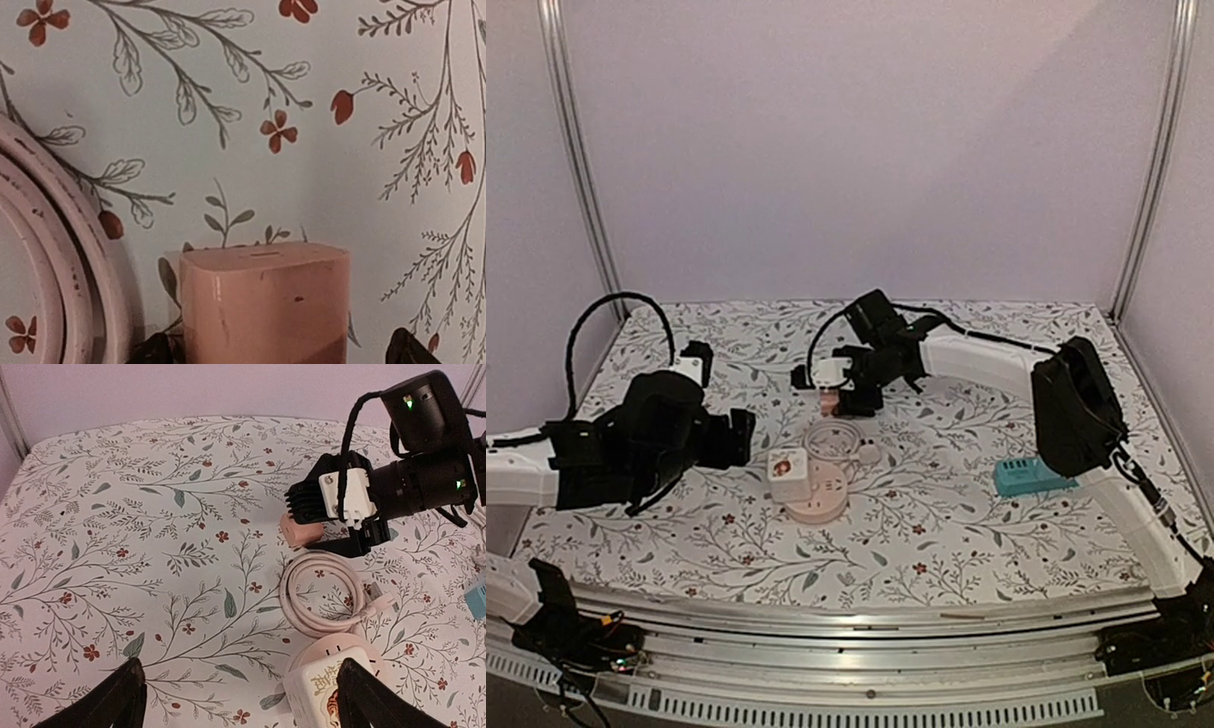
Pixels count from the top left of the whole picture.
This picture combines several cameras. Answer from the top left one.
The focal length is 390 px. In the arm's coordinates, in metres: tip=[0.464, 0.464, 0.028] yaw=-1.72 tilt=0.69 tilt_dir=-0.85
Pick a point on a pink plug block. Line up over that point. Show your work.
Pink plug block: at (264, 325)
Going straight down, the gripper lands at: (278, 350)
Offset right in the image ≈ -0.009 m
Offset up in the image ≈ 0.012 m
Image right, in the arm's axes = (cos(yaw), sin(yaw)) = (cos(-1.72), sin(-1.72)) = (-0.149, -0.989)
Image up, in the arm's axes = (-sin(yaw), cos(yaw)) = (0.989, -0.149)
Move = offset right × image right + offset up × image up = -0.009 × (-0.149, -0.989) + 0.012 × (0.989, -0.149) = (0.013, 0.007) m
Goal = tip + move = (0.464, 0.464) + (0.013, 0.007) = (0.477, 0.471) m
Length of the move = √(0.013² + 0.007²) = 0.015 m
Lined up to begin with (within 0.02 m)? 0.015 < 0.02, so yes
